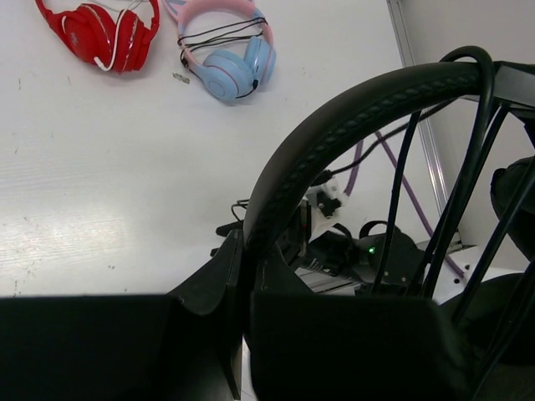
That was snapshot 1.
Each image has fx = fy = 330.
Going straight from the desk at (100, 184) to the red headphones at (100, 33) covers 216 mm.
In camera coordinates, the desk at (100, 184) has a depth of 499 mm.
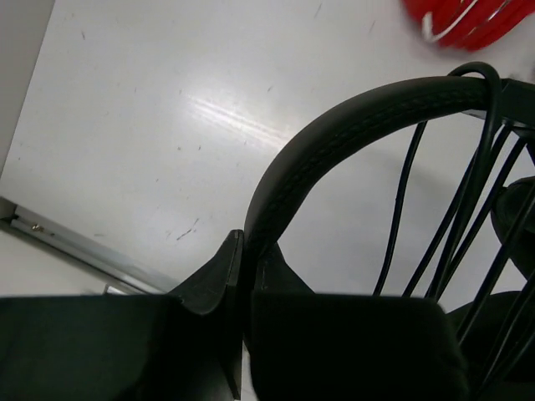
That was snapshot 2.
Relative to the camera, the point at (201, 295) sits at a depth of 79 mm.
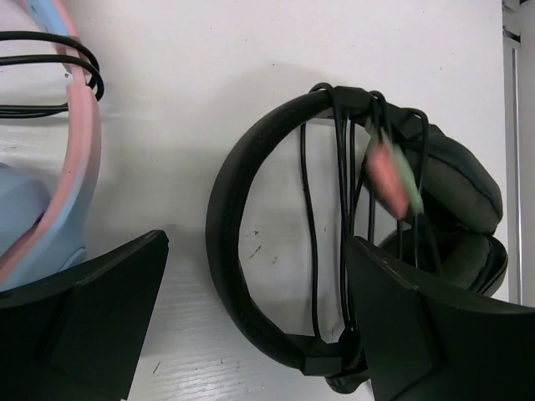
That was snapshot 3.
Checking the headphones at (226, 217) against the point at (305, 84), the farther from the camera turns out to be the point at (305, 84).
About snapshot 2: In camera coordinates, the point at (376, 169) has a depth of 389 mm.
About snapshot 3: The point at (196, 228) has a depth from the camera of 179 mm.
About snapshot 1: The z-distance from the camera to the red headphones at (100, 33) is 462 mm.
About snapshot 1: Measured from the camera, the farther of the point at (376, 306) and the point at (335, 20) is the point at (335, 20).
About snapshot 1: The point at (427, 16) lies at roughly 819 mm from the camera.
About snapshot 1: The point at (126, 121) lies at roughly 529 mm from the camera.
